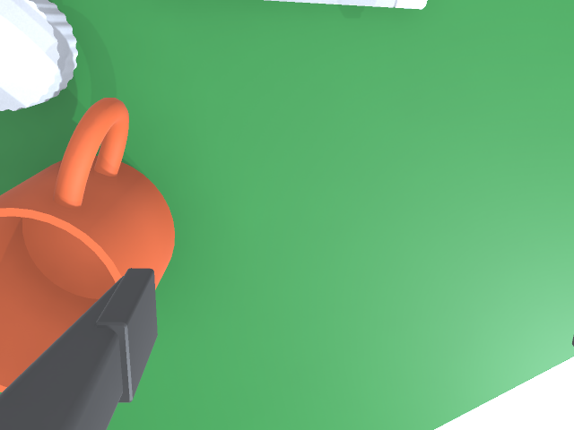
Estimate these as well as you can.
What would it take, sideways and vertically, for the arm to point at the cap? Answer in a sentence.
The move is 123 mm left and 56 mm up.

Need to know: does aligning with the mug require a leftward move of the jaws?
Yes.

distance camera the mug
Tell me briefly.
286 mm.

